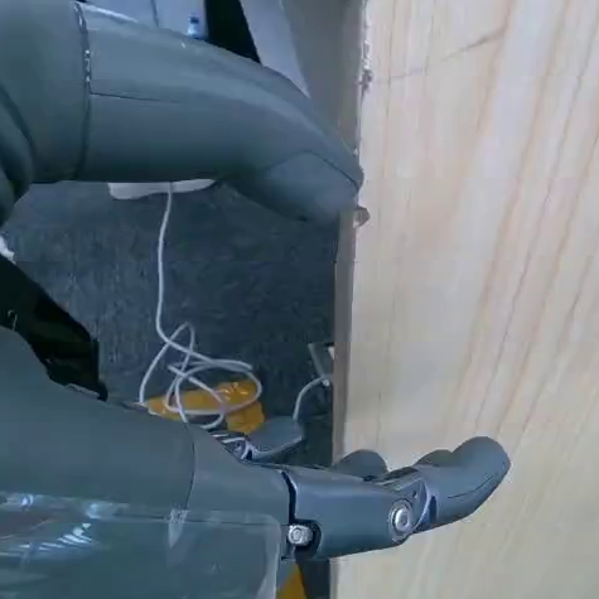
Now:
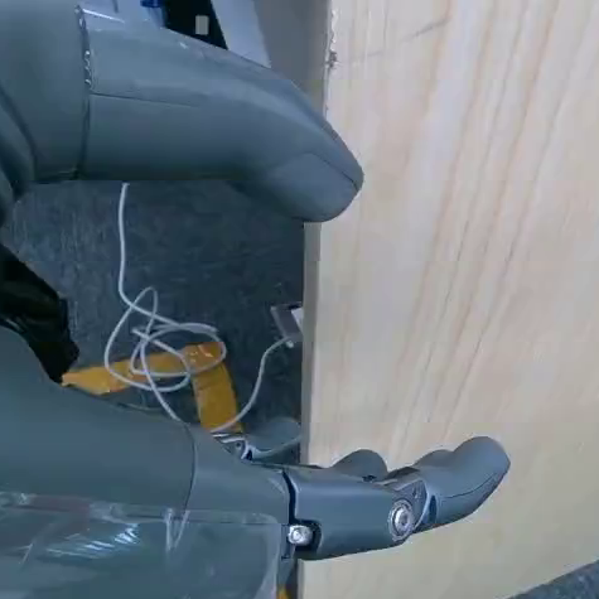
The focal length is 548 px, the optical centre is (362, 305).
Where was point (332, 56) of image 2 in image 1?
[366, 75]
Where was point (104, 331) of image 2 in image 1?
[140, 367]
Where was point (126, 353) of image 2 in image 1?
[161, 390]
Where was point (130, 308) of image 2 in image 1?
[167, 344]
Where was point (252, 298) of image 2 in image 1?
[289, 334]
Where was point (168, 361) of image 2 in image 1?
[202, 398]
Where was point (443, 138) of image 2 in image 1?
[498, 171]
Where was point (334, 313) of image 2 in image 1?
[369, 372]
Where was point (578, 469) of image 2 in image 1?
out of view
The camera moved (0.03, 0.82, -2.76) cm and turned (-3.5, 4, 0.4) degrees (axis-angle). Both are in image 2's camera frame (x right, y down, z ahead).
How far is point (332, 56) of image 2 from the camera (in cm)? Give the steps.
Same point in image 1: (366, 75)
Lens distortion: small
With the camera's turn undone = (366, 75) rotated by (3.5, -4, -0.4) degrees = (325, 34)
Parallax in y = 34 − 56 = -22 px
Pixels from centre = 34 − 305 = -271 px
Depth = (focal length × move down − pixels from centre × move ahead) ÷ parallax = (548 × 0.82 − (-271) × (-2.76)) ÷ (-22) = (449.36 − 747.96) ÷ (-22) = -298.6 ÷ (-22) = 13.6 cm
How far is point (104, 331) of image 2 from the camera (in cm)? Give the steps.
Same point in image 1: (140, 367)
Lens distortion: small
With the camera's turn undone = (140, 367) rotated by (3.5, -4, -0.4) degrees = (96, 336)
Parallax in x = 96 − 104 = -8 px, too small to triangulate
Estimated depth ≈ 95.7 cm
